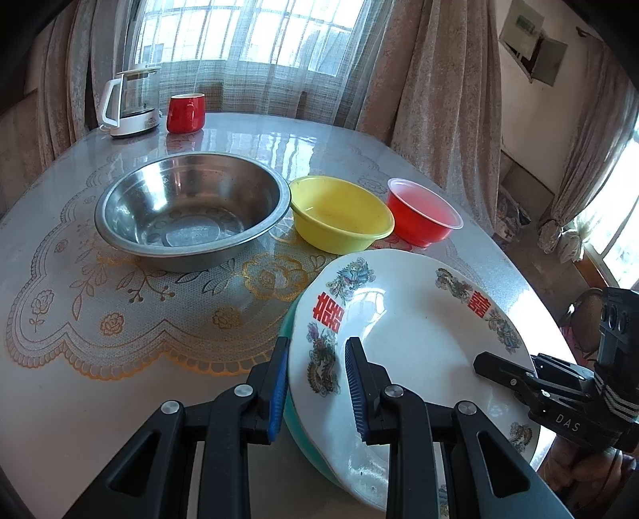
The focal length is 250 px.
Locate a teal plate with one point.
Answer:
[297,435]

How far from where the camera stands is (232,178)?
236mm

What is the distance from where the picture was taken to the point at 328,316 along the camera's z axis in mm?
138

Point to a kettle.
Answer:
(131, 103)

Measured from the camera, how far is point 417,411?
0.065m

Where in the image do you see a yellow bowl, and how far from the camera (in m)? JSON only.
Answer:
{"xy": [339, 215], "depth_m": 0.288}

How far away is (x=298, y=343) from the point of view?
112mm

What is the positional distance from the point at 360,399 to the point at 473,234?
1.529 feet

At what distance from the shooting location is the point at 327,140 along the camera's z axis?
0.561m

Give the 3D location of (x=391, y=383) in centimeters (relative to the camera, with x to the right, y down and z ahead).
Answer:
(2.8, 4.0, 8.4)

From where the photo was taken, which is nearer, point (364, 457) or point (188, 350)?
point (364, 457)

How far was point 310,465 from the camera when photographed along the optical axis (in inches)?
4.46

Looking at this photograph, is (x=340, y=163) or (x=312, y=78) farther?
(x=312, y=78)

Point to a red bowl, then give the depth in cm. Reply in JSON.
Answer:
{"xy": [423, 219], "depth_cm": 25.9}

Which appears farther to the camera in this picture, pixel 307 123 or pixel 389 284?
pixel 307 123

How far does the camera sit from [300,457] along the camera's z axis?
11.6 centimetres

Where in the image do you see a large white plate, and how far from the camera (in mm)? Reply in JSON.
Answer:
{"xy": [419, 339], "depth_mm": 175}

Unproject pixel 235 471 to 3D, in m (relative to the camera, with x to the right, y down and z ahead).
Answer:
(-0.020, 0.047, 0.044)

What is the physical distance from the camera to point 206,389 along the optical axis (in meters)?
0.128

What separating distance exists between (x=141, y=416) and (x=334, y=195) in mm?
286

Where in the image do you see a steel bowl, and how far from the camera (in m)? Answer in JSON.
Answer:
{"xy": [191, 224], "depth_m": 0.221}

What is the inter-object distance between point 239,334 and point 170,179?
0.591 ft

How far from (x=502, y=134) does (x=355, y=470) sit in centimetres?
224.0
